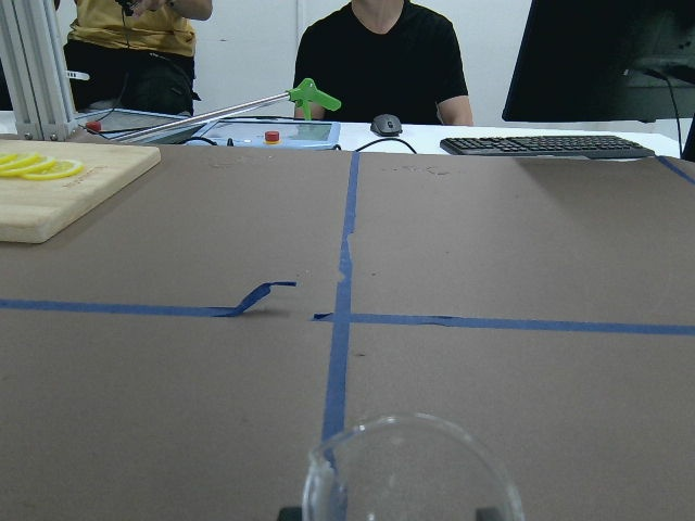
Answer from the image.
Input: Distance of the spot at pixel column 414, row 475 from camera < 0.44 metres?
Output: Yes.
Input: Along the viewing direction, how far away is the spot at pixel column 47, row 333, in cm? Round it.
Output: Somewhere near 29 centimetres.
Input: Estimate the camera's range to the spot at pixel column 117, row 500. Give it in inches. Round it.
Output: Approximately 8 inches.
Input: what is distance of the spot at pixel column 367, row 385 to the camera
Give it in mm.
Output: Depth: 259 millimetres.
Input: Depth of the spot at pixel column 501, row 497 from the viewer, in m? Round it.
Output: The depth is 0.20 metres.
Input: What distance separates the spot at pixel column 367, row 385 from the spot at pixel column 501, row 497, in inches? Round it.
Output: Approximately 3 inches.
